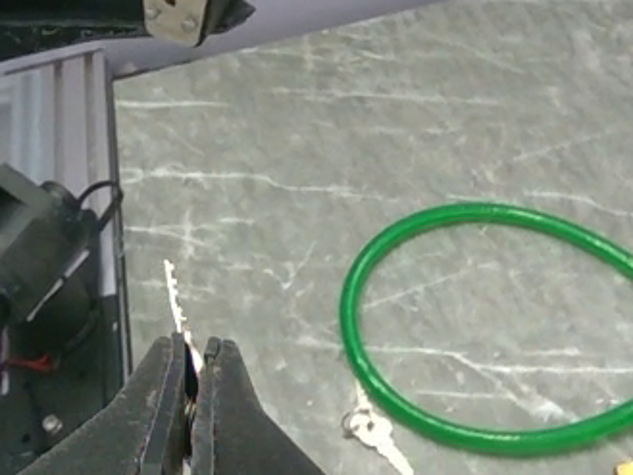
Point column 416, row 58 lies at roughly 73 cm from the camera.
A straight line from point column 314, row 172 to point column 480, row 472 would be 27 cm long.
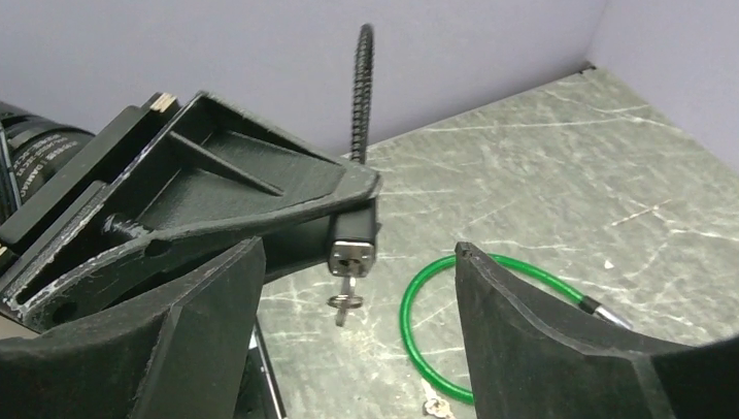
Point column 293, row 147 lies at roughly 18 cm from the camera.
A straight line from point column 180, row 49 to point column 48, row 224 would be 42 cm long.
